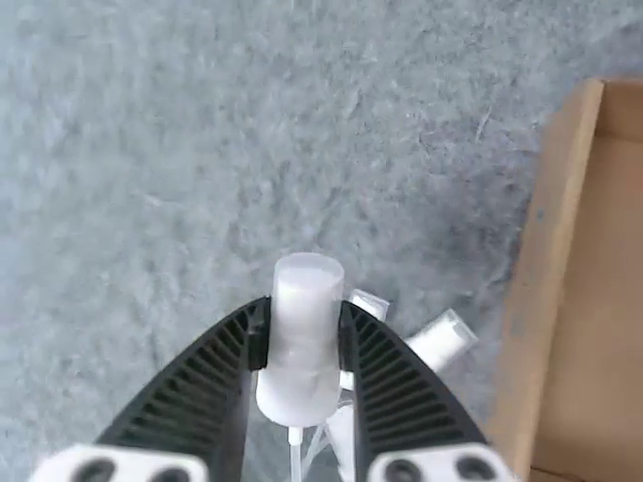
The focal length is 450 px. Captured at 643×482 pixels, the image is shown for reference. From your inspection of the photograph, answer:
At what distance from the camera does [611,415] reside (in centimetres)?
22.4

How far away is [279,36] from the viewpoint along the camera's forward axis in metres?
0.264

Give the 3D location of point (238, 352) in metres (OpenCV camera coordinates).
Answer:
(-0.022, 0.027, 0.110)

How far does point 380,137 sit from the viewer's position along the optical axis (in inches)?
9.97

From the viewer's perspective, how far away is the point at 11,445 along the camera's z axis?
10.72 inches

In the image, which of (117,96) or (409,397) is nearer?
(409,397)

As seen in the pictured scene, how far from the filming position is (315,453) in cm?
23.2

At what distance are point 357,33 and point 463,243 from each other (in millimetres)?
133

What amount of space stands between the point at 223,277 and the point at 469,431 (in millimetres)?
187

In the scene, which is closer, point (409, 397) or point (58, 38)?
point (409, 397)

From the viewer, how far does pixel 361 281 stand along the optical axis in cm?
24.6

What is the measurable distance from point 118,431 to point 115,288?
201 millimetres

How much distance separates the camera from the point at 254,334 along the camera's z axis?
0.386ft

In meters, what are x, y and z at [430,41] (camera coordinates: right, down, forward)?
(0.056, -0.112, 0.254)

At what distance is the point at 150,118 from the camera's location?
0.887 feet

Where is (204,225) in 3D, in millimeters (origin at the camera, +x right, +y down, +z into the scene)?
(-71, -9, 258)

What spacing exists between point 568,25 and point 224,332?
249 mm

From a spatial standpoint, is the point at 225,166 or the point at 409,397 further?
the point at 225,166

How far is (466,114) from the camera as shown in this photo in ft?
0.820

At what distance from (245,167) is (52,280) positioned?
0.449 ft

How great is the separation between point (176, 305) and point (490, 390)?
176 mm
